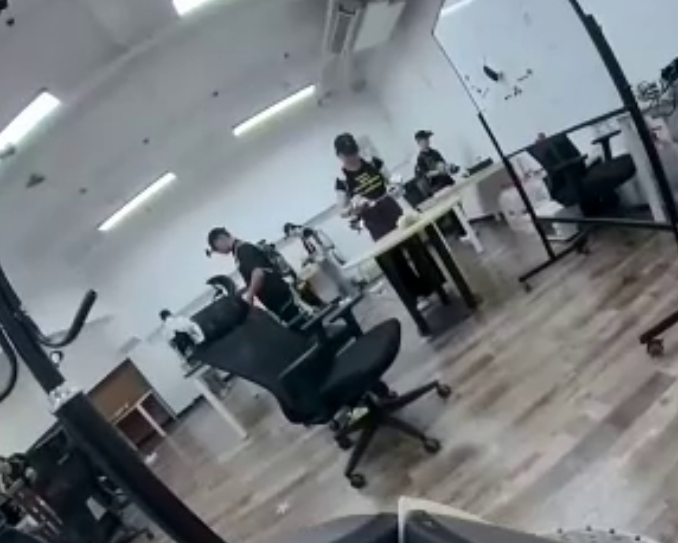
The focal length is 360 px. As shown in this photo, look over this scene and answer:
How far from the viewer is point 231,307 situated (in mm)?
1883

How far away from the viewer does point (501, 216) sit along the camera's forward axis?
4.57 meters

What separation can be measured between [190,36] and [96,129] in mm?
1386

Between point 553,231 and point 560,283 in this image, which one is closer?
point 560,283

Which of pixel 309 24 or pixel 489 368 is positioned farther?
pixel 309 24

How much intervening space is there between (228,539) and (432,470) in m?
1.28

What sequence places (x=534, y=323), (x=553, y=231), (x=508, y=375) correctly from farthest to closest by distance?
1. (x=553, y=231)
2. (x=534, y=323)
3. (x=508, y=375)

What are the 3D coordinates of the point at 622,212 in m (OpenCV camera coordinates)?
(2.014, -0.518, 2.144)

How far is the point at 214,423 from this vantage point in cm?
409.1

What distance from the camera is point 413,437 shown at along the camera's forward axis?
1498 millimetres

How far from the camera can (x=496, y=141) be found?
203.0 cm

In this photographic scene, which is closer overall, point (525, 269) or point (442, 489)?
point (442, 489)

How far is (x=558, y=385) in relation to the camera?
118.7cm

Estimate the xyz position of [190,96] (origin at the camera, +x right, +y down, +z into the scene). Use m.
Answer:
(-1.809, -2.133, 4.231)

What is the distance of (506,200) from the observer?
346.2 cm

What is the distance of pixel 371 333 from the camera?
5.627 feet

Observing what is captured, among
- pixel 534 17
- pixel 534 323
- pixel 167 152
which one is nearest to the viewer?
pixel 534 17

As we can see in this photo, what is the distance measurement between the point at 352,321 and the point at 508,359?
82.0 cm

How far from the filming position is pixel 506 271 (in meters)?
2.69

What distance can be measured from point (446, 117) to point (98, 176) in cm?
452.8

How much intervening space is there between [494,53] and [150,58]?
318.9 cm

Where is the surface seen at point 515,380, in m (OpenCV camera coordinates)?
(0.769, 0.465, 1.392)

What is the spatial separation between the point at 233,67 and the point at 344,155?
2.35 metres
